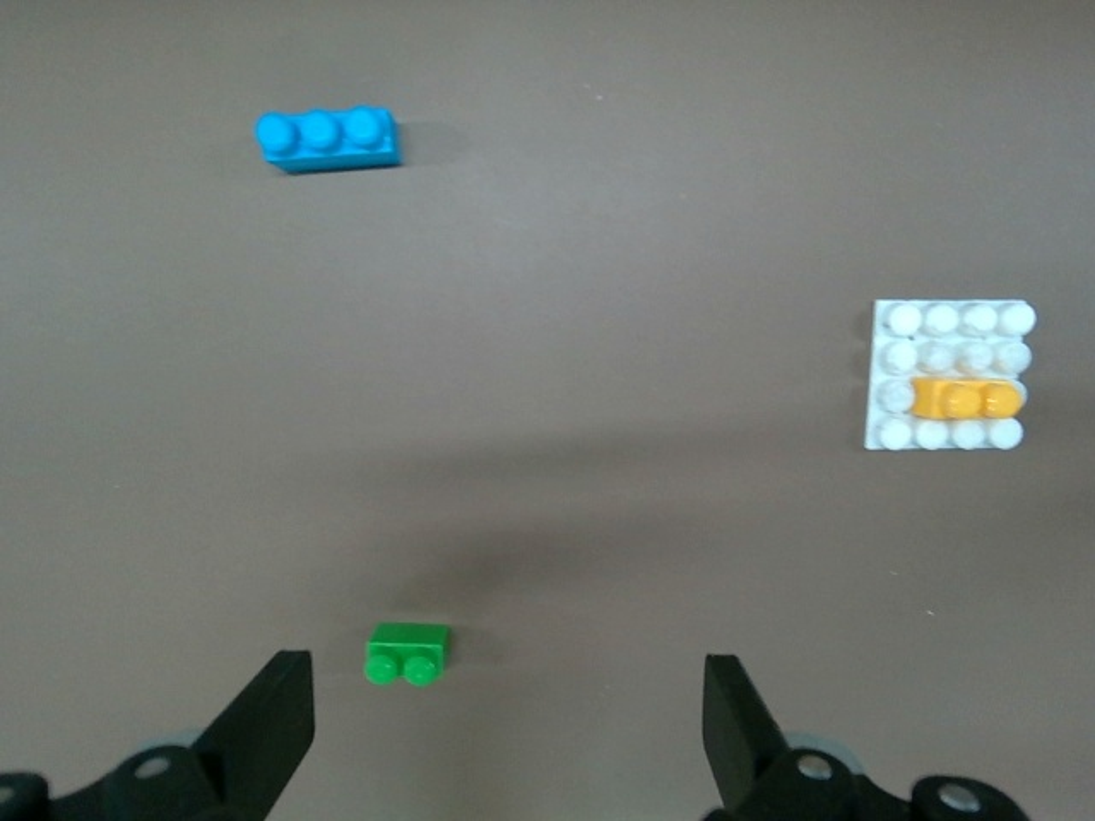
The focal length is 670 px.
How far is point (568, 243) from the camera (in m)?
0.539
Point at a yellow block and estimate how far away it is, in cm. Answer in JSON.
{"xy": [941, 397], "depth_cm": 53.8}
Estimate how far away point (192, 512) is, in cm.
56.5
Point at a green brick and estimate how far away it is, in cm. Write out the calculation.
Position in the image: (413, 650)
Edges: (367, 652), (446, 655)
Apparent size = sqrt((446 - 367)**2 + (655 - 652)**2) = 79 px
True size ~ 6.5 cm
Depth = focal length * true size / apparent size = 670 * 6.5 / 79 = 55.1 cm
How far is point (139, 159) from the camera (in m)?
0.518
